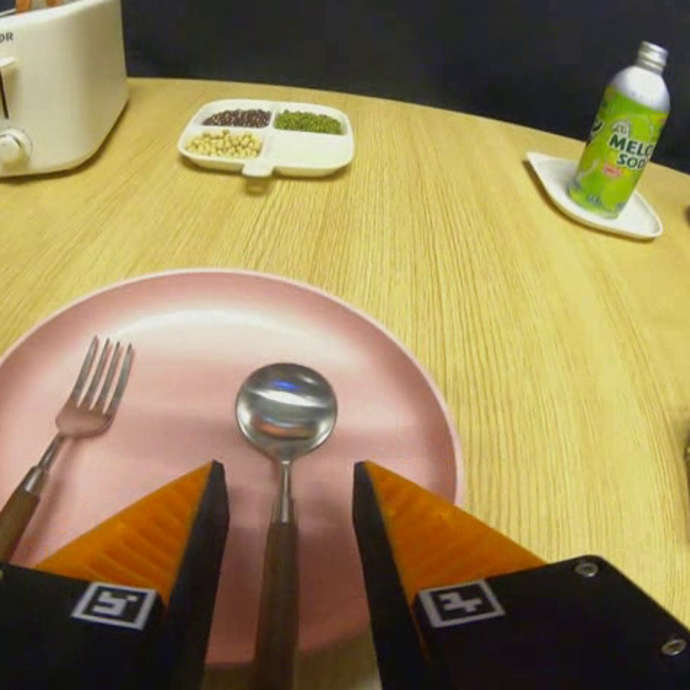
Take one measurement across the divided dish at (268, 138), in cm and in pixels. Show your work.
Physical span ≈ 15.9 cm
Opposite edges: (180, 138), (352, 138)
Span in the image = 352 - 180 = 172 px
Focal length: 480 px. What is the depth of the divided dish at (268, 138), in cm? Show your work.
Depth = focal length · physical span / span in the image = 480 · 15.9 / 172 = 44.4 cm
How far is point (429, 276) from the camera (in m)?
0.30
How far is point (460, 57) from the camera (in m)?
0.59
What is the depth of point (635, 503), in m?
0.16
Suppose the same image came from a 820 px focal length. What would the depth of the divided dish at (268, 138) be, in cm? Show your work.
Depth = focal length · physical span / span in the image = 820 · 15.9 / 172 = 75.8 cm
